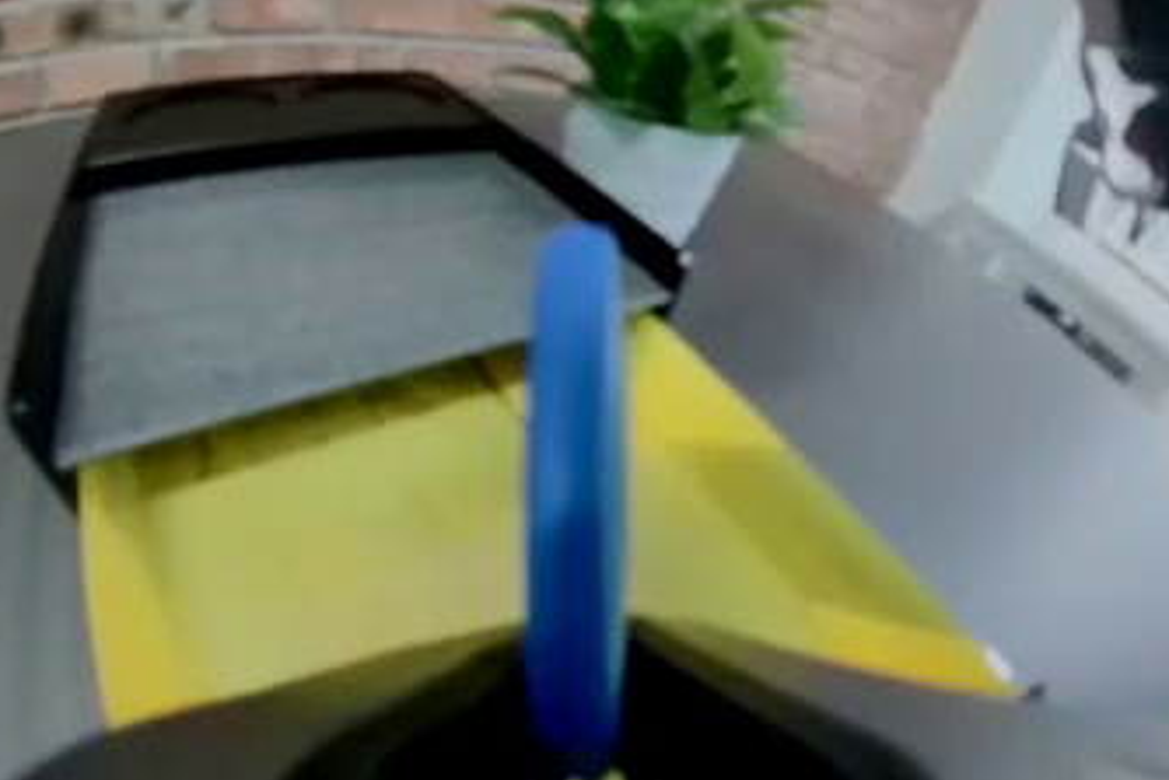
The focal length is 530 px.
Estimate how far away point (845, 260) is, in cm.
42.7
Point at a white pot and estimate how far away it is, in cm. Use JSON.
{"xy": [663, 169], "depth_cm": 26.2}
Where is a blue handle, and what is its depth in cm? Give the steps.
Location: (575, 362)
Edges: (526, 501), (624, 501)
Span in pixels = 624 - 526 = 98 px
Actual span ≈ 1.6 cm
Depth = focal length * actual span / span in pixels = 530 * 1.6 / 98 = 8.7 cm
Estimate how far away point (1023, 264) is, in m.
0.85
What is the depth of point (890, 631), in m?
0.14
